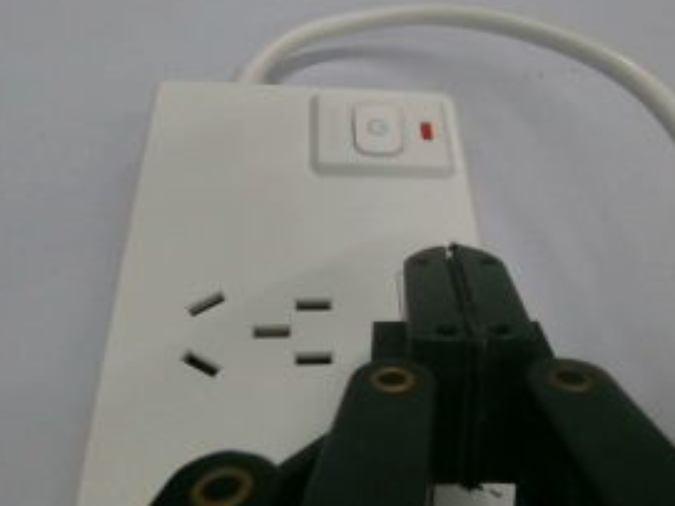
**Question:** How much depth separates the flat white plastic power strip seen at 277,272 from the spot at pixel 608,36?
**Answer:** 9.3 centimetres

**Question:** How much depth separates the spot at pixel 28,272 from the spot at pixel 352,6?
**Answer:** 6.7 centimetres

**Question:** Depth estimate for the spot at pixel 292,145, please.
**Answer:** 14.5 centimetres

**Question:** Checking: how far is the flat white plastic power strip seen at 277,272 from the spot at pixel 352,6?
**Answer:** 13.9 centimetres

